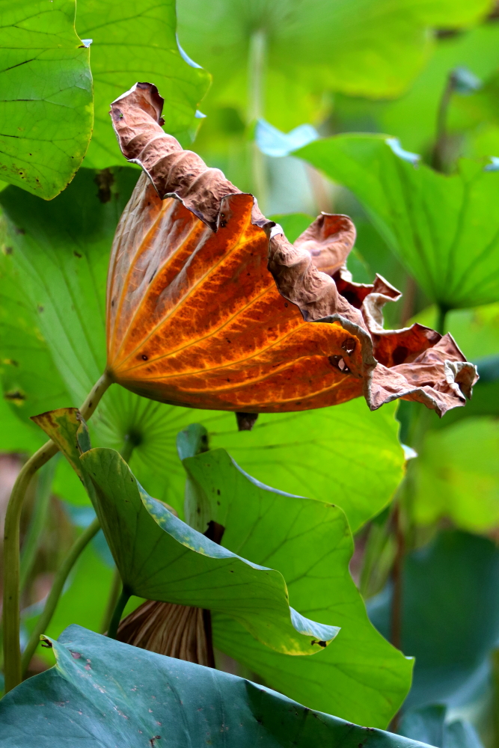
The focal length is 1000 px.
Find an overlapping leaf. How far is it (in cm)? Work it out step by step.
Location: (179, 550)
Endpoints: (36, 420), (312, 653)
Size in pixels = sqrt((312 - 36)^2 + (653 - 420)^2) = 361 px
True size: about 27.0 cm
Distance = focal length * true size / size in pixels = 1000 * 27.0 / 361 = 74.8 cm
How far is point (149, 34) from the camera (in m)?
0.857
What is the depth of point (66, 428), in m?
0.754
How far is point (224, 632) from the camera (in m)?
0.919
